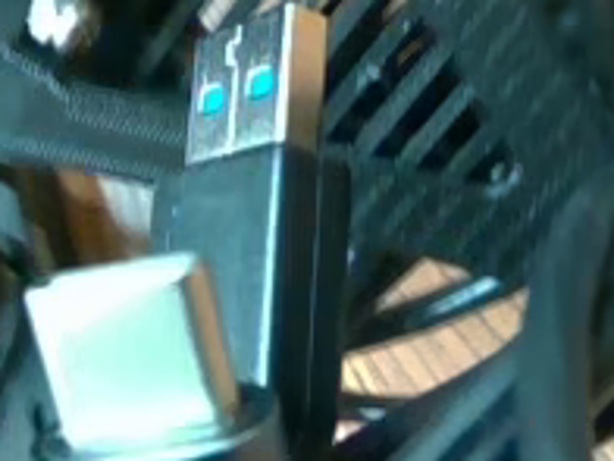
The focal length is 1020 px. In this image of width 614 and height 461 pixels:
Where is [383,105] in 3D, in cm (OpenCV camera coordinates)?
(0.8, -1.3, 10.6)

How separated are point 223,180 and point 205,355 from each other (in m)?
0.032

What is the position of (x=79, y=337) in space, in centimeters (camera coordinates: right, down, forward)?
(-1.4, 0.6, 6.1)

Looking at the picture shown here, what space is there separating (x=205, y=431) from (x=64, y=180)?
0.349 m

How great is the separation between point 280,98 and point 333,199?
10 mm

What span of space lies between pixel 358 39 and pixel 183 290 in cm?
5.1

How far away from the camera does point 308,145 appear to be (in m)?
0.092

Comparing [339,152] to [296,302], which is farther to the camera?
[339,152]

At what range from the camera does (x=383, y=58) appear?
4.10 inches

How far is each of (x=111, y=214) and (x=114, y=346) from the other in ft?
1.050

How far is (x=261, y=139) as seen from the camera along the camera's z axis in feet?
0.300

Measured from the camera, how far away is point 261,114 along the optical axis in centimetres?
9.2

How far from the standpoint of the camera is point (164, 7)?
10.4 centimetres

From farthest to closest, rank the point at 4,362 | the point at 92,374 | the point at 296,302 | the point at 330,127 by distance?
the point at 4,362 > the point at 330,127 > the point at 296,302 > the point at 92,374

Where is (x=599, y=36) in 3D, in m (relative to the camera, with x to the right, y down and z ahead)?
(0.029, -0.019, 0.100)

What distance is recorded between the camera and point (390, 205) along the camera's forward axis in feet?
0.363

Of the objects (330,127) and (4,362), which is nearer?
(330,127)

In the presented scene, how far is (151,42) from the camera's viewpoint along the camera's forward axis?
4.17 inches

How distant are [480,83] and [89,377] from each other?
5.6 centimetres

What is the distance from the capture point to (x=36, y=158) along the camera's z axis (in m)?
0.105

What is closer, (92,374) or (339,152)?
(92,374)

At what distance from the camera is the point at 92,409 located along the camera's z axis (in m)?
0.062

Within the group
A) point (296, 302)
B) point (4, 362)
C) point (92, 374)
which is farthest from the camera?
point (4, 362)
